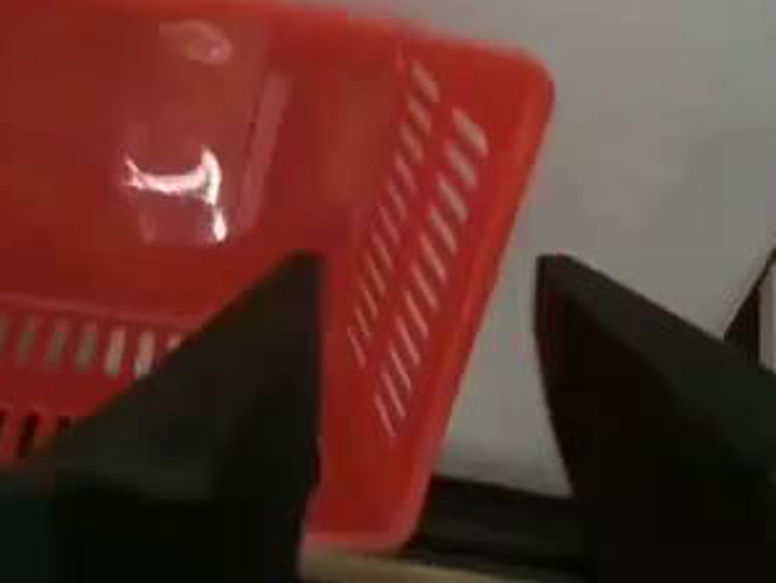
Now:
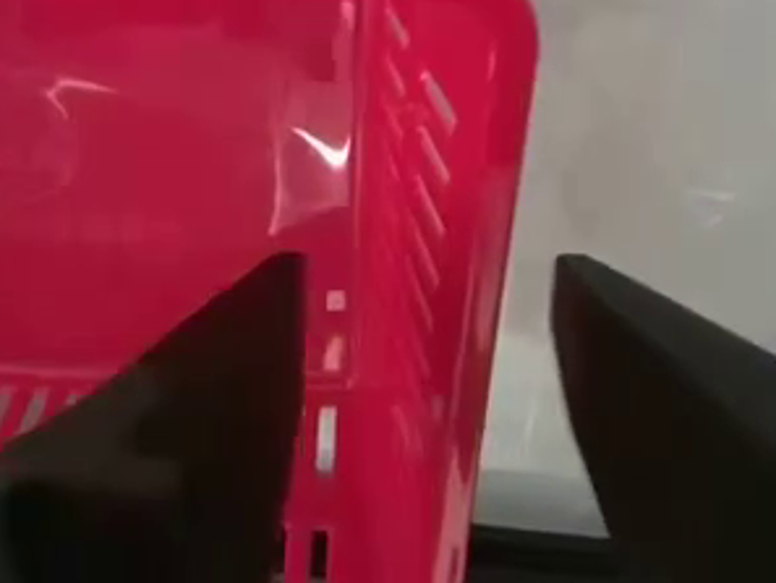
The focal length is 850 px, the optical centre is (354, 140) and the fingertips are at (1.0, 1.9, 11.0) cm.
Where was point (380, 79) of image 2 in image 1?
[401, 114]
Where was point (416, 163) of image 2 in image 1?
[434, 178]
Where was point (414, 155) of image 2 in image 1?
[432, 172]
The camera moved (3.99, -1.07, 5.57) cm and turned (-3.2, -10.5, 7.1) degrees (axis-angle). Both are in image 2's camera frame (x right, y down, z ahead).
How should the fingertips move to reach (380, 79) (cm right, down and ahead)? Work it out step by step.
In image 1: (401, 114)
Lens distortion: small
Without the rotation = (401, 114) rotated by (3.2, 10.5, -7.1) degrees = (554, 49)
Parallax in x = 554 - 380 = 174 px
Pixels from centre = 554 - 354 = 200 px
Depth = (focal length * move right - pixels from centre * move ahead) / parallax = (850 * 3.99 - 200 * 5.57) / 174 = (3391.5 - 1114) / 174 = 2277.5 / 174 = 13.1 cm
Right of the camera = (x - centre x) * depth / focal length = (380 - 354) * 13.1 / 850 = 0.4 cm
Down from the camera = (y - centre y) * depth / focal length = (79 - 140) * 13.1 / 850 = -0.9 cm
From the fingertips = (right, down, depth) - fingertips = (0.4, -0.9, 13.1) - (1.0, 1.9, 11.0) = (-0.6, -2.8, 2.1) cm
Would the fingertips close on that exact spot? no
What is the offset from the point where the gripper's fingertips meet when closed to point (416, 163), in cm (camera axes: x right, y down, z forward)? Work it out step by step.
In image 1: (434, 178)
Lens distortion: small
Without the rotation = (434, 178) rotated by (3.2, 10.5, -7.1) degrees = (597, 111)
Parallax in x = 597 - 416 = 181 px
Pixels from centre = 597 - 354 = 243 px
Depth = (focal length * move right - pixels from centre * move ahead) / parallax = (850 * 3.99 - 243 * 5.57) / 181 = (3391.5 - 1353.51) / 181 = 2037.99 / 181 = 11.3 cm
Right of the camera = (x - centre x) * depth / focal length = (416 - 354) * 11.3 / 850 = 0.8 cm
Down from the camera = (y - centre y) * depth / focal length = (163 - 140) * 11.3 / 850 = 0.3 cm
From the fingertips = (right, down, depth) - fingertips = (0.8, 0.3, 11.3) - (1.0, 1.9, 11.0) = (-0.2, -1.6, 0.3) cm
Would the fingertips close on that exact spot? maybe
